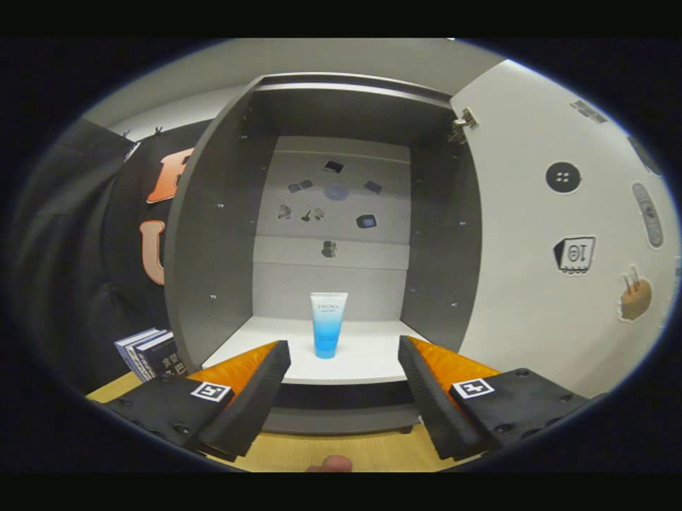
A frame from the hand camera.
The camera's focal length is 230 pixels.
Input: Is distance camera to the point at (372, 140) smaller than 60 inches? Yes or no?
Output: yes
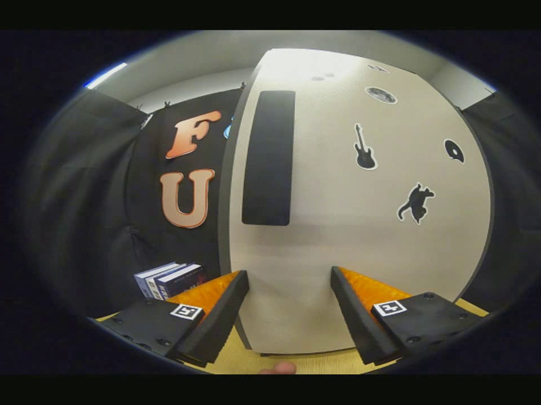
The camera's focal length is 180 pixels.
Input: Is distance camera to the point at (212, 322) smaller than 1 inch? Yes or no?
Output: no
